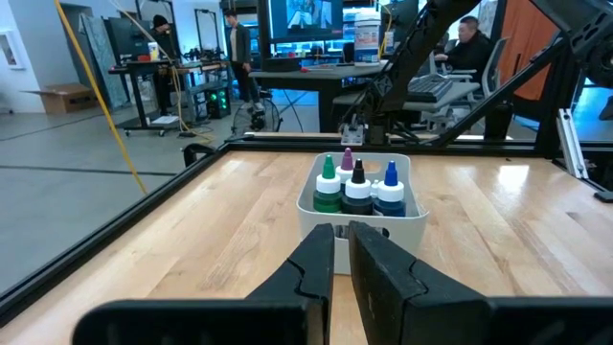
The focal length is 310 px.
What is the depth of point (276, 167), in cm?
67.7
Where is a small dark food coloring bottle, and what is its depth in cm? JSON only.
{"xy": [356, 197], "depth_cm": 33.5}
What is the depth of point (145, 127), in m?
4.405
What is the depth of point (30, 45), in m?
4.870
